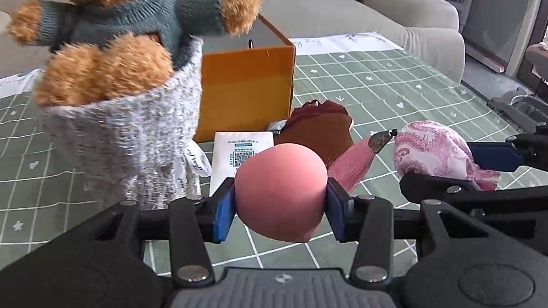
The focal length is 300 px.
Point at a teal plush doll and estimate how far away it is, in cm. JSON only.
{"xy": [115, 42], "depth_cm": 16.1}
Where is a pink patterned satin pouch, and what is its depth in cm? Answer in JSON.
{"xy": [429, 148], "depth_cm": 16.7}
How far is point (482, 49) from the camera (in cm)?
192.5
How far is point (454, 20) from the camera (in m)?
1.02
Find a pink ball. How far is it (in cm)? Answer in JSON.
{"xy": [280, 185], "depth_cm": 11.3}
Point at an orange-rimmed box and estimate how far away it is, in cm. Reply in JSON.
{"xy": [246, 84], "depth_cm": 34.2}
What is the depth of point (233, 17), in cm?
21.9
